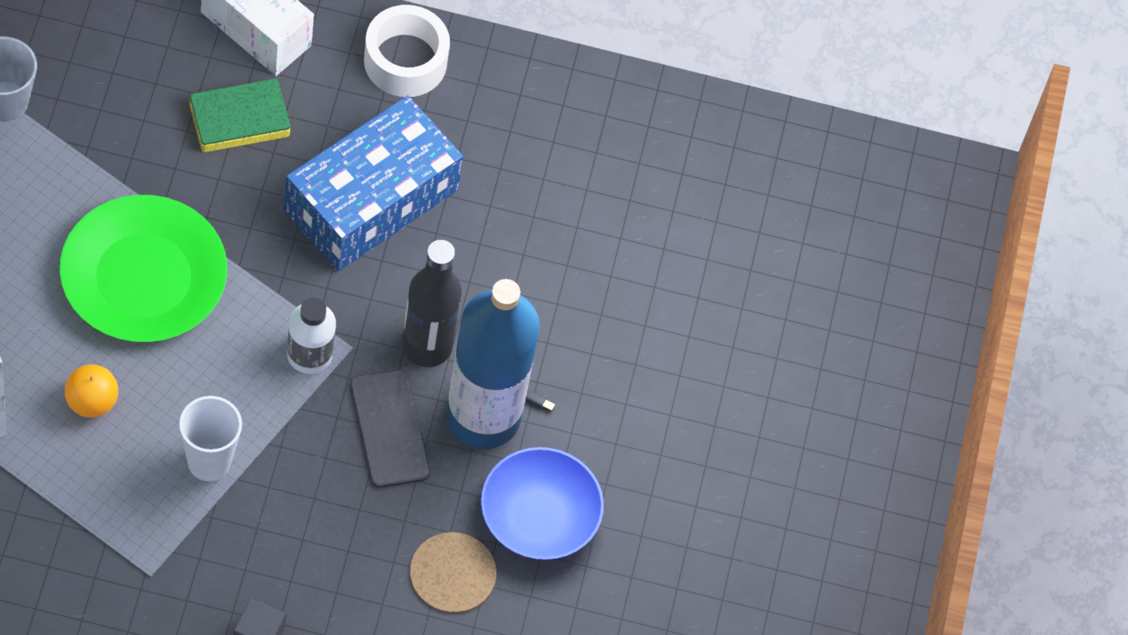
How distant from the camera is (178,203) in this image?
4619mm

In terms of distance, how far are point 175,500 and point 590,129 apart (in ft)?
2.32

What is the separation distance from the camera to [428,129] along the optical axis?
4.63m

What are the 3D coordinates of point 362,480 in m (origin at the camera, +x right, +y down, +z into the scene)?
(-0.233, 0.188, 4.507)

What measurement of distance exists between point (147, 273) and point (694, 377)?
25.78 inches

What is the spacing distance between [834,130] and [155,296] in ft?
2.82

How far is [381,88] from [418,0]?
79.2 centimetres

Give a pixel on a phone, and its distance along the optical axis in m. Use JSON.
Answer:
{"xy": [390, 429], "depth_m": 4.532}

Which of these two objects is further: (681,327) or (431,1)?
(431,1)

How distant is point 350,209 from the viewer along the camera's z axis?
4.57m

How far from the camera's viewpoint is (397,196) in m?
4.59

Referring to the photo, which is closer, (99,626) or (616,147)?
(99,626)

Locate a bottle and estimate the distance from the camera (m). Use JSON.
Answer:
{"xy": [433, 309], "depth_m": 4.456}

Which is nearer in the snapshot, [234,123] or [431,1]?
[234,123]

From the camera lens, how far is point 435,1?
18.117ft

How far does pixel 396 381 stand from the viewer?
4.56 meters

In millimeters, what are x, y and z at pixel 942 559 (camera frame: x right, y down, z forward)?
(436, 279, 4500)

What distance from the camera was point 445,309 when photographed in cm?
445.9

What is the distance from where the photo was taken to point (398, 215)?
15.165 feet
